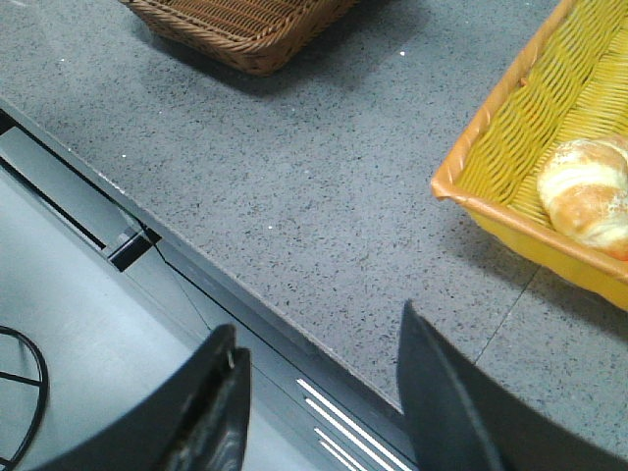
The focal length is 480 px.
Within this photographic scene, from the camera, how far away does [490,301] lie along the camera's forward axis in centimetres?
33.0

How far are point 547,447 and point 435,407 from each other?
2.3cm

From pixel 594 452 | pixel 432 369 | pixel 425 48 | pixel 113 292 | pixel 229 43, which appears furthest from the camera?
pixel 113 292

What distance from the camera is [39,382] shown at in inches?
47.54

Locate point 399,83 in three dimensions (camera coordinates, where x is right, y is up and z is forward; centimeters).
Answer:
(8.5, 13.5, 46.6)

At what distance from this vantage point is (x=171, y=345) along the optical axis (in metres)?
1.24

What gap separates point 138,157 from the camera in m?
0.44

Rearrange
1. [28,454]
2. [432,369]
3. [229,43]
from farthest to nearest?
[28,454] → [229,43] → [432,369]

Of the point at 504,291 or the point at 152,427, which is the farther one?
the point at 504,291

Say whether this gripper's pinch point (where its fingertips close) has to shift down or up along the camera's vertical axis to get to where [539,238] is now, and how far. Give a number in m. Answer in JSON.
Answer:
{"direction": "up", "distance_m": 0.024}

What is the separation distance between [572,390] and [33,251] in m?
1.52

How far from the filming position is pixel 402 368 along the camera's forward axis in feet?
0.36

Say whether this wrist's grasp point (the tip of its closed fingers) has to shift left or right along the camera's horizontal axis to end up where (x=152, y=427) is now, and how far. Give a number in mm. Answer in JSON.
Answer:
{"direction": "left", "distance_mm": 26}

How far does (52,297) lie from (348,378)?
128.0 cm

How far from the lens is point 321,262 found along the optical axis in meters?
0.36

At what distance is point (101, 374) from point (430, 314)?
1.12 meters

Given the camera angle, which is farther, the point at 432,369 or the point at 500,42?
the point at 500,42

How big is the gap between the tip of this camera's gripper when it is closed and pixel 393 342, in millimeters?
214

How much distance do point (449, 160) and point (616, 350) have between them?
0.16 metres

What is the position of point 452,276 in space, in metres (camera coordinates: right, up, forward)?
(0.100, -0.037, 0.343)

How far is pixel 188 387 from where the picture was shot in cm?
8.4

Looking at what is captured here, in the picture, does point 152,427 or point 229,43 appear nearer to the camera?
point 152,427

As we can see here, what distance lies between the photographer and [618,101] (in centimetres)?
41.7

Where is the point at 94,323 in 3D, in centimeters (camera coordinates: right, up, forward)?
(-57.7, -26.5, 129.9)

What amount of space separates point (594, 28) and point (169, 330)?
113.1 cm

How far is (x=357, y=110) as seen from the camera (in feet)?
1.48

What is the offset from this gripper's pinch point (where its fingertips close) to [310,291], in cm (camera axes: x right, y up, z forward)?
(-0.3, -1.7, 22.9)
